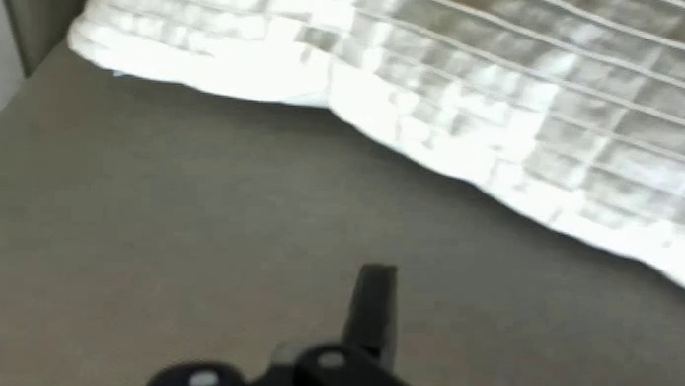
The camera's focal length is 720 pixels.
From this vantage point, how far off is point <404, 301> in millimetres? A rough figure will do. Tell me briefly. -> Roughly 339 mm from the viewpoint.
Hey, which is nearer the camera, the pleated cushion at <553, 24> or point <16, 3>? Tell me briefly. -> the pleated cushion at <553, 24>
How far away from the viewer does point <325, 264> sit in millimetres? A rough figure will do. Tell me briefly. -> It's roughly 358 mm from the lens.
Find the distance between point <426, 300> and the camera. Report lengths in millimetres. A rough figure will do. Tell me briefly. -> It's 338 mm away.
Need depth of point <622, 319> from the camera. Report lengths in millimetres. A rough figure will do. Tell me briefly. -> Point <622, 319> sits about 322 mm away.
From where this photo was taken, how far away is point <623, 319> in millimetres? A rough figure will do. Tell me briefly. -> Close to 322 mm.
how far is point <623, 319> from the pleated cushion at <553, 24> in real life
Report lengths in millimetres. A rough figure will do. Tell me briefly. -> About 140 mm apart.
